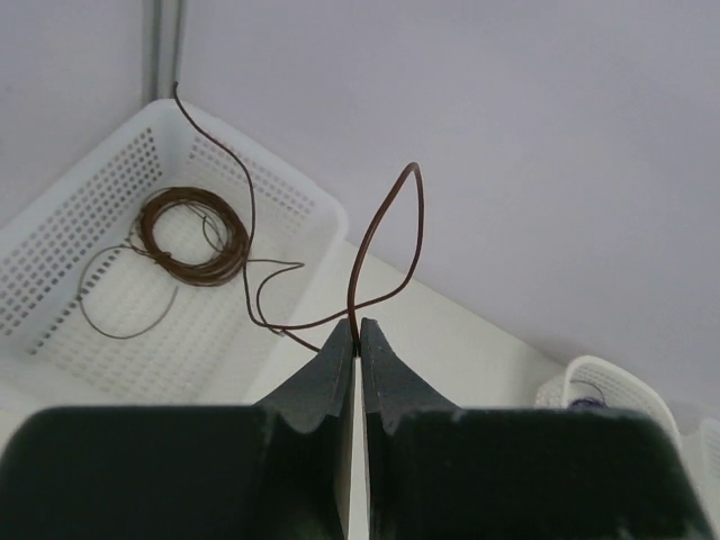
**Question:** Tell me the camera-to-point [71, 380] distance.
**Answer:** 0.445 m, roughly.

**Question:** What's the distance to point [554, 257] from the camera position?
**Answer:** It's roughly 0.545 m from the lens.

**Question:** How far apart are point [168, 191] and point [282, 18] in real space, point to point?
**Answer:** approx 0.262 m

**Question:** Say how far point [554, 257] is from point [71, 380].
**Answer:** Around 0.559 m.

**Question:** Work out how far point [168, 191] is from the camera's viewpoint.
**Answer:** I'd say 0.552 m.

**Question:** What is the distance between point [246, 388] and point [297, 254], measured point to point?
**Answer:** Roughly 0.197 m in a straight line.

